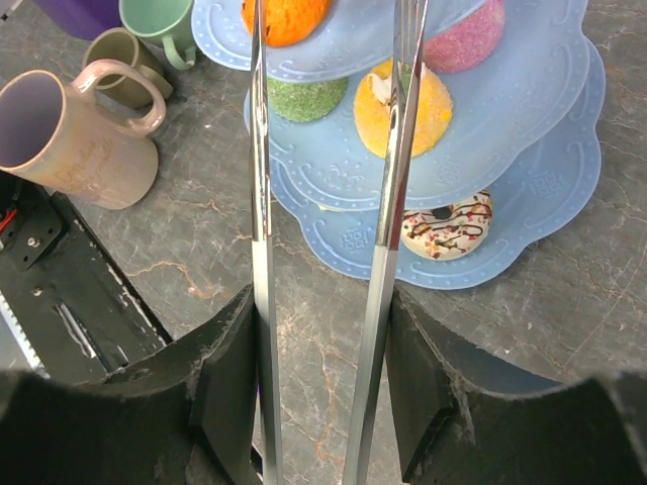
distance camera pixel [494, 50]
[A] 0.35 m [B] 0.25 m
B
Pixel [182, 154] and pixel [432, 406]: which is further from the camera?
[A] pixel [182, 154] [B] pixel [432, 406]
A
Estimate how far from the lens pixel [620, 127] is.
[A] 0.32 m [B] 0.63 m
A
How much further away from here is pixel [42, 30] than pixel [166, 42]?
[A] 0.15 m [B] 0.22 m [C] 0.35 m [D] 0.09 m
A
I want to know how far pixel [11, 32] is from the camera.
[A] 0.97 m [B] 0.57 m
B
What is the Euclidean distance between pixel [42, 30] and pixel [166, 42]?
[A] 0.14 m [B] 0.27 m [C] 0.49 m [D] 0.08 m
B
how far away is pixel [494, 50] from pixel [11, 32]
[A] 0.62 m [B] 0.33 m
A
